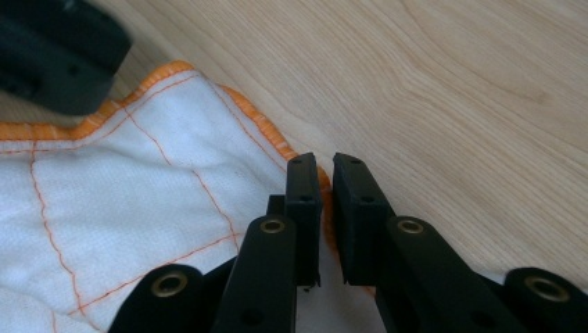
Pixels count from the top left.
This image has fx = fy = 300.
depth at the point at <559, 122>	13.8 cm
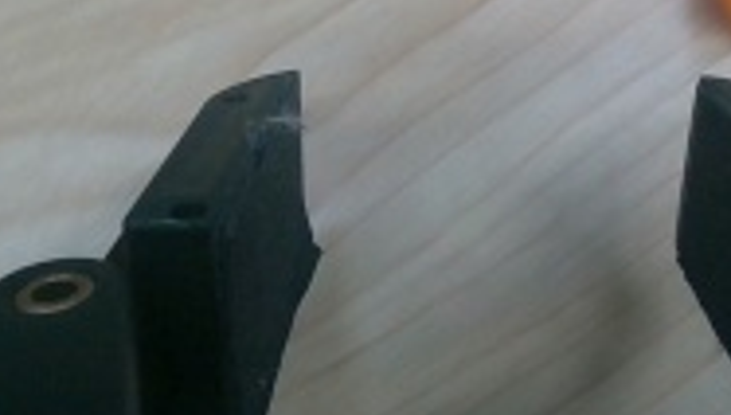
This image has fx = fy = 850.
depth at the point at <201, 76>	12.8 cm
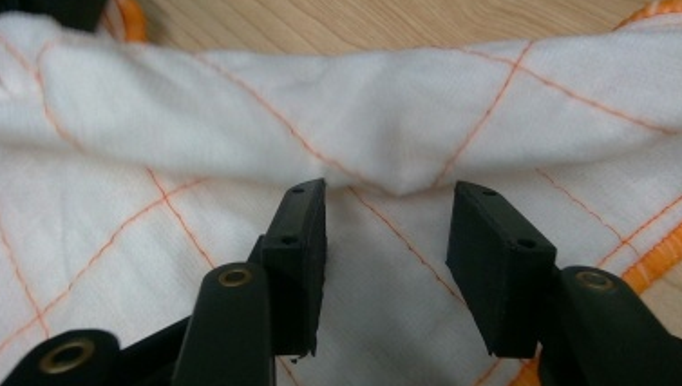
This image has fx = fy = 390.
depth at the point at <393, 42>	14.4 cm
